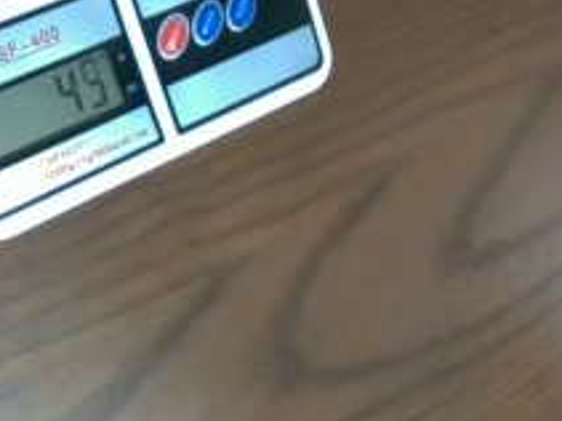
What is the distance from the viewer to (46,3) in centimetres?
26.0

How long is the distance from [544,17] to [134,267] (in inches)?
9.06

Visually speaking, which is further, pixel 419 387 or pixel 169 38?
pixel 419 387

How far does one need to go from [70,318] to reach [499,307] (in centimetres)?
19.4

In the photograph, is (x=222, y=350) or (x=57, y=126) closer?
(x=57, y=126)

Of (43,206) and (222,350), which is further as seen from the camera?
(222,350)

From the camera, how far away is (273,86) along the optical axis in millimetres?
314

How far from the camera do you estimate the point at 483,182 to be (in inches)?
15.43

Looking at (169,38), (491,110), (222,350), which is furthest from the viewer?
(491,110)

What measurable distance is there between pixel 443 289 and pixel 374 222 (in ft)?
0.15

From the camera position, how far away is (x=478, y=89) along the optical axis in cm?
39.3

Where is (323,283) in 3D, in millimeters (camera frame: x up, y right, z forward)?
(-28, 14, 343)

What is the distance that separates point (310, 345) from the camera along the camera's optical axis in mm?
338

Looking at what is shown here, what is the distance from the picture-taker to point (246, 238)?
324 mm

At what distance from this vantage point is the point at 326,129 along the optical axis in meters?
0.35

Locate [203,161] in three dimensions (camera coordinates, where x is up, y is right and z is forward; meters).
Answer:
(0.018, -0.029, 0.315)

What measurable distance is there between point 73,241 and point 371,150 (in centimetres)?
13.2

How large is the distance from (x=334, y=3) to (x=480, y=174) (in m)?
0.10

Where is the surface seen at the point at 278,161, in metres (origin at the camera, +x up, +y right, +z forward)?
(0.019, -0.002, 0.333)

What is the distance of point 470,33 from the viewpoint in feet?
1.28

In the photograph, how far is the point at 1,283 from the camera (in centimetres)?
26.9

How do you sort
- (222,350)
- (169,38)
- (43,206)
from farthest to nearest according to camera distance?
(222,350)
(169,38)
(43,206)

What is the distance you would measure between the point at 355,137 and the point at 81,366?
5.62 inches
